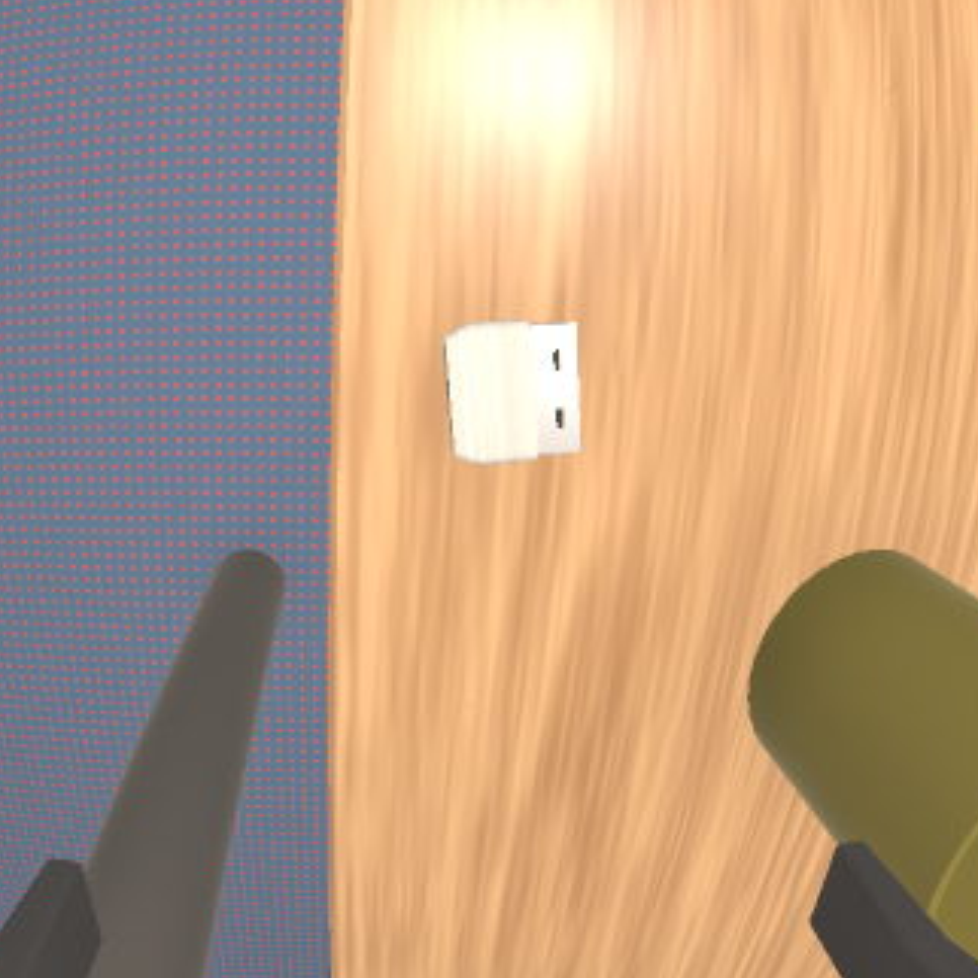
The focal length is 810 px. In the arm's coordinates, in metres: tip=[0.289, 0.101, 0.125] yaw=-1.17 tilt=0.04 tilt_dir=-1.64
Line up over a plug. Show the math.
Plug: at (511, 390)
Going straight down, the gripper lands at: (411, 567)
Offset right in the image ≈ 0.023 m
Offset up in the image ≈ 0.047 m
Image right, in the arm's axes = (cos(yaw), sin(yaw)) = (cos(-1.17), sin(-1.17)) = (0.390, -0.921)
Image up, in the arm's axes = (-sin(yaw), cos(yaw)) = (0.921, 0.390)
Move = offset right × image right + offset up × image up = 0.023 × (0.390, -0.921) + 0.047 × (0.921, 0.390) = (0.052, -0.003) m
New position = tip + move = (0.289, 0.101) + (0.052, -0.003) = (0.341, 0.098) m
Length of the move = √(0.052² + (-0.003)²) = 0.052 m
Lined up before moving (within 0.02 m)? 0.052 ≥ 0.02, so no
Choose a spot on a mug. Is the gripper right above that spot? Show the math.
Mug: at (946, 742)
Going straight down, the gripper lands at: (411, 567)
Offset right in the image ≈ 0.110 m
Offset up in the image ≈ -0.012 m
Image right, in the arm's axes = (cos(yaw), sin(yaw)) = (cos(-1.17), sin(-1.17)) = (0.390, -0.921)
Image up, in the arm's axes = (-sin(yaw), cos(yaw)) = (0.921, 0.390)
Move = offset right × image right + offset up × image up = 0.110 × (0.390, -0.921) + (-0.012) × (0.921, 0.390) = (0.032, -0.106) m
New position = tip + move = (0.289, 0.101) + (0.032, -0.106) = (0.321, -0.005) m
Length of the move = √(0.032² + (-0.106)²) = 0.111 m
Lined up (within 0.02 m)? 0.111 ≥ 0.02, so no
